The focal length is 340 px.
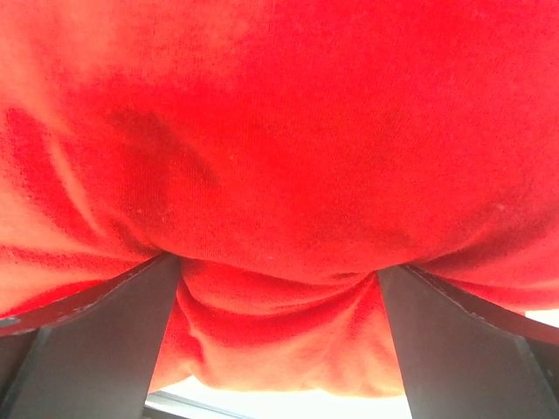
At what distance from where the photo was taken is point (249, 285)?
0.138 metres

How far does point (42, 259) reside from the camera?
5.29 inches

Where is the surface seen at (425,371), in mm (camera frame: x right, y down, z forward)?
(47, 51, 108)

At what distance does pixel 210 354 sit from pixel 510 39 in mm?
163

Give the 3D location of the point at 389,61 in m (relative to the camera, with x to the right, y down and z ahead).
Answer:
(0.030, -0.042, 0.093)

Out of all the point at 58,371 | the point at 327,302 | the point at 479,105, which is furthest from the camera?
the point at 327,302

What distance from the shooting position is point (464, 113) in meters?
0.098

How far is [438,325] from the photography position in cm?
10.0

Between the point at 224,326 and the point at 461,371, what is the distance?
97 millimetres

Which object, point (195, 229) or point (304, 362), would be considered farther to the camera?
point (304, 362)

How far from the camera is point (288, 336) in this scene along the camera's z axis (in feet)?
0.493

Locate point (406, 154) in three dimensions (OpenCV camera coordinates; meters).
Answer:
(0.038, -0.018, 0.103)

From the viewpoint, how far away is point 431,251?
4.65 inches

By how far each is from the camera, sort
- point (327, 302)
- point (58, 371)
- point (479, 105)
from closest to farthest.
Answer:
point (58, 371) < point (479, 105) < point (327, 302)

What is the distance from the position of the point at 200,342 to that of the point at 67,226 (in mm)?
78

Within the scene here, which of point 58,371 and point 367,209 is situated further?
point 367,209

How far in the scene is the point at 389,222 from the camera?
0.113 meters

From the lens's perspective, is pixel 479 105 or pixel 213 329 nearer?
pixel 479 105

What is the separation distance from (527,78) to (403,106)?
0.109 ft

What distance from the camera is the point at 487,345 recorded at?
79mm

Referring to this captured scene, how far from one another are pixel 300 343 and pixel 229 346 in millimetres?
32

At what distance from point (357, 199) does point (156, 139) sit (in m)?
0.068

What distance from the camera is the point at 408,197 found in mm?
109
